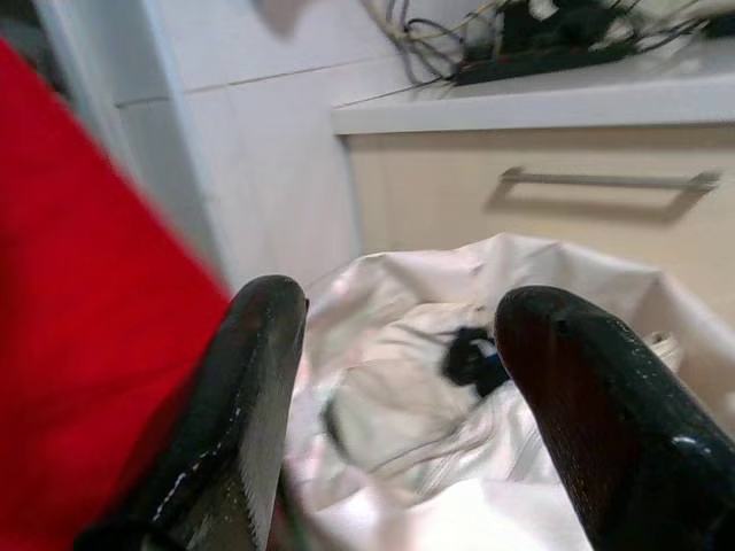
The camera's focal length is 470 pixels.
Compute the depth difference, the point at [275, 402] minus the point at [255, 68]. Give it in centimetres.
-42.7 centimetres
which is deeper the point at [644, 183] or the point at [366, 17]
The point at [366, 17]
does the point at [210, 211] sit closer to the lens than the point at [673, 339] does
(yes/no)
No
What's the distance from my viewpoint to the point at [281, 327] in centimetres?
8.3 centimetres
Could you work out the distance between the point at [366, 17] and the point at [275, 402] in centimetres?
65.1 centimetres
